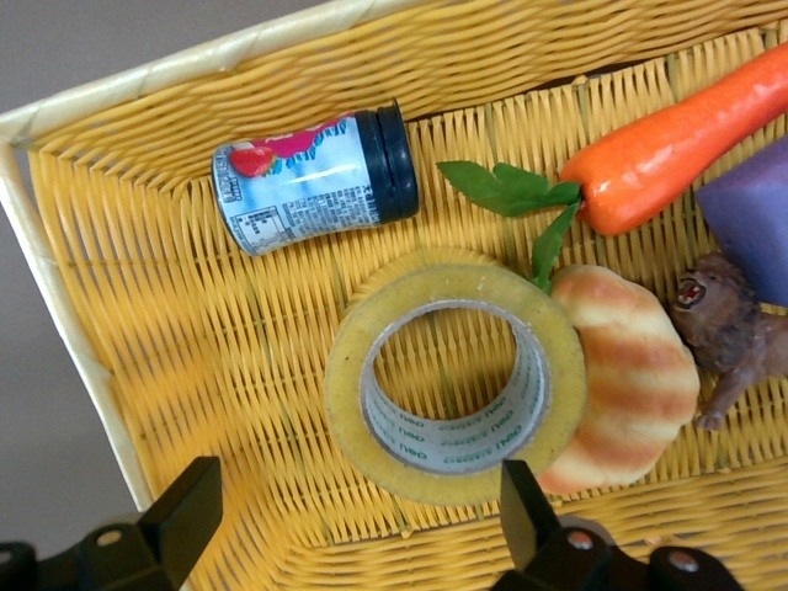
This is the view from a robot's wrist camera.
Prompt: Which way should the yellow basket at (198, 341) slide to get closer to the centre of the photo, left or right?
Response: Right.

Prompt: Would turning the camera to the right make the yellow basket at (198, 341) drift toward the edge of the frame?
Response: Yes.

